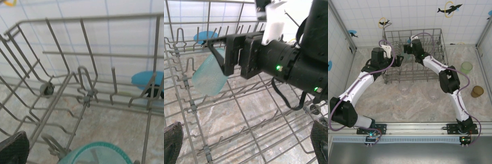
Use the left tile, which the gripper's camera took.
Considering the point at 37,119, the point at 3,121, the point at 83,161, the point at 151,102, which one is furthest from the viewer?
the point at 3,121

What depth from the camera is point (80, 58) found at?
1.052ft

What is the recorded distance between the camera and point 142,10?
0.208m

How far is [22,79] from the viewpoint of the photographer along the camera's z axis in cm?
30.4

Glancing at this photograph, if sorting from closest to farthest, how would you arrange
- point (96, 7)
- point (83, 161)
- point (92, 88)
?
point (83, 161), point (96, 7), point (92, 88)

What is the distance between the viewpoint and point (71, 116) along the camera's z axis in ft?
1.057

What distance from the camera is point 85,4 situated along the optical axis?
238 millimetres

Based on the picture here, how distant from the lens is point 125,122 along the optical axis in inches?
11.00

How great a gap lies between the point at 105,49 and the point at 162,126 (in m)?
0.165

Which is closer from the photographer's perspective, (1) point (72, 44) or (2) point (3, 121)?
(1) point (72, 44)

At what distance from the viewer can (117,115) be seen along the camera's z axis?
0.294 metres

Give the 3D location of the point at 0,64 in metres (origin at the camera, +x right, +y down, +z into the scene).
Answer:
(-0.235, -0.050, 0.484)

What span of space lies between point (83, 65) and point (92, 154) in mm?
234

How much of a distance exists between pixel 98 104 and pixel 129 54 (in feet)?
0.389

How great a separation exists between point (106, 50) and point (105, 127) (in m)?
0.138

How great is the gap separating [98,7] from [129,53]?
0.090 metres

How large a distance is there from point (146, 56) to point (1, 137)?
31.8 centimetres

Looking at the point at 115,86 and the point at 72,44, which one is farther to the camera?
the point at 72,44

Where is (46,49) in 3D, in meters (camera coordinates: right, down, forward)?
(-0.074, -0.068, 0.348)

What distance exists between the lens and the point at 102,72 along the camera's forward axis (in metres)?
0.325

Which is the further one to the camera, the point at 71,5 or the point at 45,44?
the point at 45,44

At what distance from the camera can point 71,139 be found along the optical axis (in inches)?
9.69

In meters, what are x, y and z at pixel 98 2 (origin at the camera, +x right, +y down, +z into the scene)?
(0.024, -0.115, 0.227)
